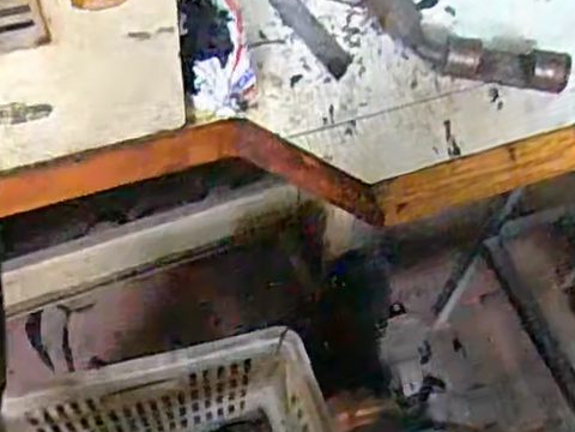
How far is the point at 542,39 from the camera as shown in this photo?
0.490 m

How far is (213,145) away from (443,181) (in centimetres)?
13.9

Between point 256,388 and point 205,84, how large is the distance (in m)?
0.666

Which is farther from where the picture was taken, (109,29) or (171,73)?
(171,73)

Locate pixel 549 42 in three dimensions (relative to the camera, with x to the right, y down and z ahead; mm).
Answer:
(168, -111, 486)

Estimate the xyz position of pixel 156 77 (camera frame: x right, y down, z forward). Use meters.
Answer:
(-0.070, -0.073, 0.394)

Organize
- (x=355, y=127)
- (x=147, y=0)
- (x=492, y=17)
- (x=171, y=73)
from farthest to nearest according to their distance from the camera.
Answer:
(x=492, y=17) > (x=355, y=127) > (x=171, y=73) > (x=147, y=0)

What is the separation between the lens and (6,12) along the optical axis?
326mm

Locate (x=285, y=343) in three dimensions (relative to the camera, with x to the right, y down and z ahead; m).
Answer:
(-0.002, 0.140, 0.808)

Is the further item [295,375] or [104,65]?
[295,375]

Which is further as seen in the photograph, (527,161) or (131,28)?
(527,161)

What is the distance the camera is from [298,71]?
18.40 inches

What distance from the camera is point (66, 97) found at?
38.1 centimetres

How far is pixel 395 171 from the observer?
42.9 centimetres

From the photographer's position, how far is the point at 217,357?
0.804 metres

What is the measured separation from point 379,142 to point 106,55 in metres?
0.165

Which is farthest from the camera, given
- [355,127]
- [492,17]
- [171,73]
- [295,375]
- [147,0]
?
[295,375]

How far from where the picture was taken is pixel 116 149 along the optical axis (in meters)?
0.431

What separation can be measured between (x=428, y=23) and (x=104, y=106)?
22.7cm

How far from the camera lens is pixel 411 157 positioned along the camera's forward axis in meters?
0.435

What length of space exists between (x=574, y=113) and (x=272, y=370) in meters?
0.640

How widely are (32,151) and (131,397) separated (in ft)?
1.972

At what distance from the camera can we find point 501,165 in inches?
17.75
